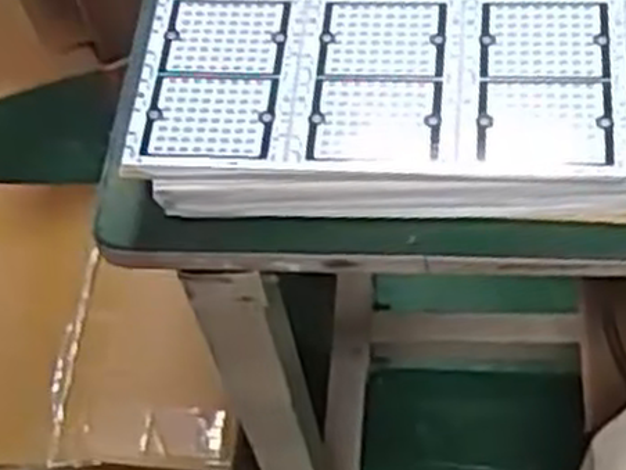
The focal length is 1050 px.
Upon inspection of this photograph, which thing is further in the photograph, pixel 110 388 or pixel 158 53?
pixel 110 388

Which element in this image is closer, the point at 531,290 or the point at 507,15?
the point at 507,15

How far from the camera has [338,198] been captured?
52.8cm

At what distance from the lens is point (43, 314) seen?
3.365 ft

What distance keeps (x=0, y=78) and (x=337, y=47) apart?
0.821m

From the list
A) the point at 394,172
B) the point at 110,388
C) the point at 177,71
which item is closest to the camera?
the point at 394,172

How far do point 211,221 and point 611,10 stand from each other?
0.233 metres

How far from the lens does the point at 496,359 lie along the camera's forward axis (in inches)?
48.06

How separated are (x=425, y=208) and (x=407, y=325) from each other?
0.705m

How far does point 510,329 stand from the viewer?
1.207 m

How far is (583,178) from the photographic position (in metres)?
0.502

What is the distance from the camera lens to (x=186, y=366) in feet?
3.169

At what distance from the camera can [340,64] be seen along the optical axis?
1.818 ft

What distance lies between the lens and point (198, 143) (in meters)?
0.536

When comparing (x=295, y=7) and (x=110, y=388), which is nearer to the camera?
(x=295, y=7)

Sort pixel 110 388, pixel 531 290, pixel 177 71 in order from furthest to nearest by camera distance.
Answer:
pixel 531 290 → pixel 110 388 → pixel 177 71

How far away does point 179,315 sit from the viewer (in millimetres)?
988

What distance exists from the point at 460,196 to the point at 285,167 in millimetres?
87

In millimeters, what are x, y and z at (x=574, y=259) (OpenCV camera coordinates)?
(129, 12, 518)

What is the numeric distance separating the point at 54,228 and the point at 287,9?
1.907ft

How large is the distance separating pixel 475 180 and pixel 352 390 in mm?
741

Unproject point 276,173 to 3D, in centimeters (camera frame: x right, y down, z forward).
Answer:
(-1.8, -2.9, 51.9)

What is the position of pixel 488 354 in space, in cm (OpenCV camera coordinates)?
(20.5, 13.9, 121.7)
